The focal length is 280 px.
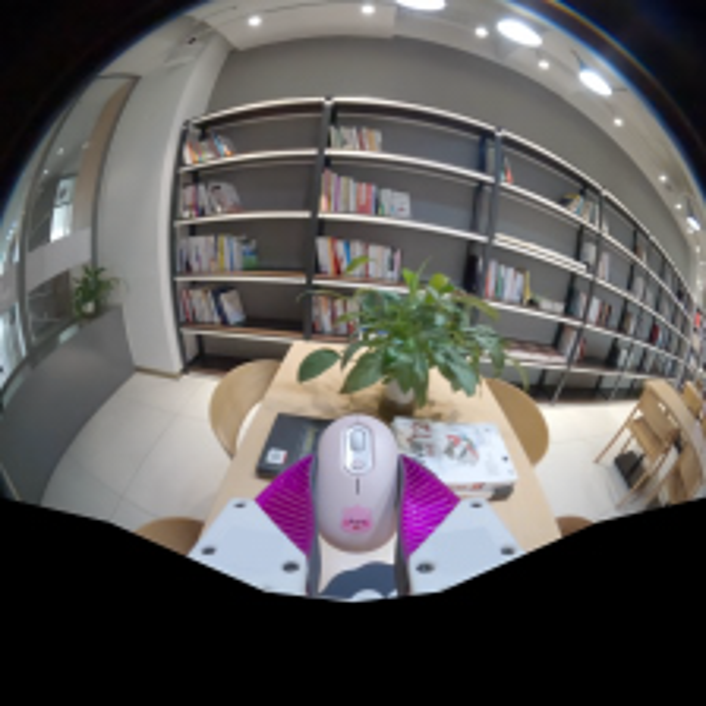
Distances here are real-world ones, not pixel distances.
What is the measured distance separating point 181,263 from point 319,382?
178.4cm

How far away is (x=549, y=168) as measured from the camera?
1424 mm

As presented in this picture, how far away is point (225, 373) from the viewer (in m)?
2.145

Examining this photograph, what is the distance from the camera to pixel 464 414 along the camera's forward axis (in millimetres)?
739

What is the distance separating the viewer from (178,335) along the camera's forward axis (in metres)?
1.940

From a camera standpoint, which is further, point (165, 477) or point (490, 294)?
point (490, 294)

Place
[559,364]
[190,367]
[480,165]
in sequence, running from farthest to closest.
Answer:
[190,367], [559,364], [480,165]

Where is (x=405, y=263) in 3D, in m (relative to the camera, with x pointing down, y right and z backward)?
(-0.649, 0.374, -1.919)

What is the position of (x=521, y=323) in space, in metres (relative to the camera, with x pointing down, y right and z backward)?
(-0.257, 1.486, -2.108)

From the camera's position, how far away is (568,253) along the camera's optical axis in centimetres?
172.2

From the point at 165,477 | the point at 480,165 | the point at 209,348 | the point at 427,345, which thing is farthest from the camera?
the point at 209,348

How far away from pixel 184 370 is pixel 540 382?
3.347 metres

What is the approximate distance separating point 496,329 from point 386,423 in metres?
1.898

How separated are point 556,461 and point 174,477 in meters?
2.471

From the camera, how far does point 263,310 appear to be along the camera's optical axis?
2.159 metres

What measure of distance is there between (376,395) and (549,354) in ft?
6.707

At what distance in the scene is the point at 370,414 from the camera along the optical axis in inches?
28.15

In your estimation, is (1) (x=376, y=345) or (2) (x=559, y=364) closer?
(1) (x=376, y=345)

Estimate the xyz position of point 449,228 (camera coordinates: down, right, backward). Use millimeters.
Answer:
(-783, 605, -1551)

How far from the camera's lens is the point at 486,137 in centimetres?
136.2

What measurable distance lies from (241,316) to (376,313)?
1774 mm

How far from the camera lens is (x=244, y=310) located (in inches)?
85.36

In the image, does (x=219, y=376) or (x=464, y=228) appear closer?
(x=464, y=228)
